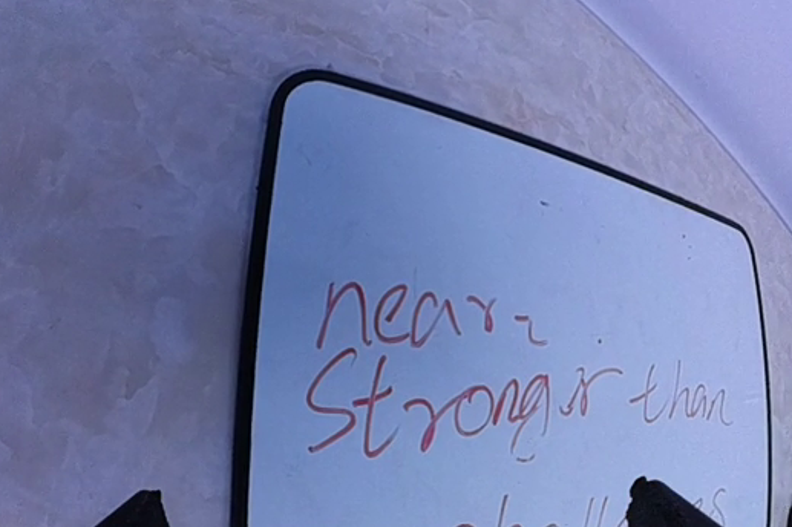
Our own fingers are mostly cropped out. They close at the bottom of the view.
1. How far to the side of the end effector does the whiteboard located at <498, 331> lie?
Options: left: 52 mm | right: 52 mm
right: 52 mm
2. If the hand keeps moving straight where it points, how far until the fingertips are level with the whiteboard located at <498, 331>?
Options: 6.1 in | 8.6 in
6.1 in
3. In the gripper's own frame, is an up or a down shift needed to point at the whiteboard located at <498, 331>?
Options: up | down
down
